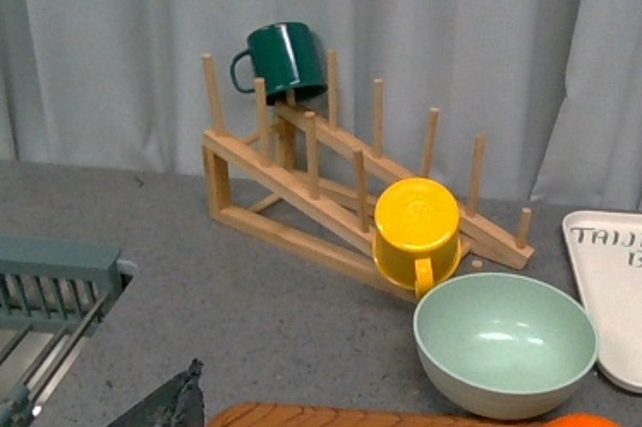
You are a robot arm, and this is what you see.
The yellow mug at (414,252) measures 0.064m across.
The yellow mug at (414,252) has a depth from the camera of 0.532m.
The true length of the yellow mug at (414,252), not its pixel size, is 0.093m.
